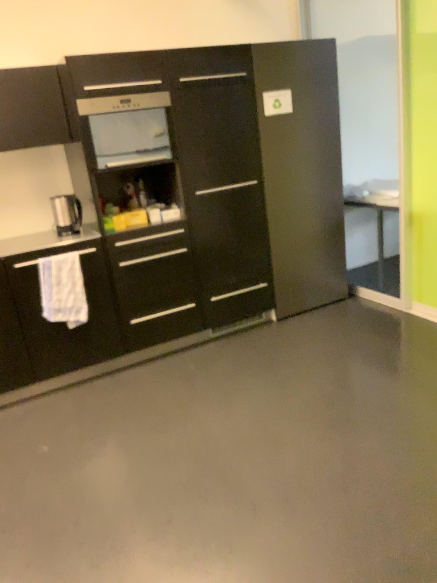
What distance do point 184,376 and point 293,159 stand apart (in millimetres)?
1640

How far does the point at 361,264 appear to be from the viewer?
464cm

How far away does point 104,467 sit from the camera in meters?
2.27

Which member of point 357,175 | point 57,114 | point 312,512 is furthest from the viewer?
point 357,175

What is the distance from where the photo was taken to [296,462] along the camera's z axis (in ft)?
7.03

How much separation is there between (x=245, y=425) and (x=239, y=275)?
4.02ft

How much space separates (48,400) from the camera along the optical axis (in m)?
2.95

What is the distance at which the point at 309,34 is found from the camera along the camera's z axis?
13.0 feet

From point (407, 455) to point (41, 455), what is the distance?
5.64 feet

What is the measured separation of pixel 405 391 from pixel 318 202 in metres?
1.56

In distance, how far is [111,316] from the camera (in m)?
3.06

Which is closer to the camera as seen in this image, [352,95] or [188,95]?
[188,95]

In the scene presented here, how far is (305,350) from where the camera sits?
3.18 m

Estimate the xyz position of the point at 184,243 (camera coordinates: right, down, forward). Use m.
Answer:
(-0.21, -0.27, 3.17)

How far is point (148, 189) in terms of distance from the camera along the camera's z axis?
11.1 feet

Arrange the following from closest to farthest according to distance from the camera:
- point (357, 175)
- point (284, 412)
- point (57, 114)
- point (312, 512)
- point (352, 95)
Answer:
1. point (312, 512)
2. point (284, 412)
3. point (57, 114)
4. point (352, 95)
5. point (357, 175)

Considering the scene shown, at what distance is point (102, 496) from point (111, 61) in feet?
7.36

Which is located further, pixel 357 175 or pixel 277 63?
pixel 357 175

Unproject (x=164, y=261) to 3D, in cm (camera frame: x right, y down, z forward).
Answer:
(-34, -15, 313)

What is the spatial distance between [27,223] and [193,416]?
175 cm

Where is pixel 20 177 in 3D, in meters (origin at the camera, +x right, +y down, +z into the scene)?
(-1.29, -0.70, 3.21)

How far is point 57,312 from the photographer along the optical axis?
2.84 metres

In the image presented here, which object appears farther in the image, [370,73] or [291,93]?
[370,73]
